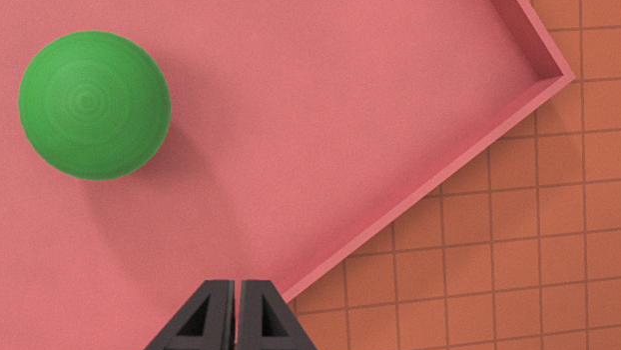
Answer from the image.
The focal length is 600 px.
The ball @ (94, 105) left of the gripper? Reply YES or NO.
YES

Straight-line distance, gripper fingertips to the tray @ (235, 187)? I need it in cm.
10.8

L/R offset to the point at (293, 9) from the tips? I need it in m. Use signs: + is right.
0.012

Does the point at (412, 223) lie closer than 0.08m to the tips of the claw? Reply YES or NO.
NO

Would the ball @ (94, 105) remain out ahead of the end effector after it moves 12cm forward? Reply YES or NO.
NO

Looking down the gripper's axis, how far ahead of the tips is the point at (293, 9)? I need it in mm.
127

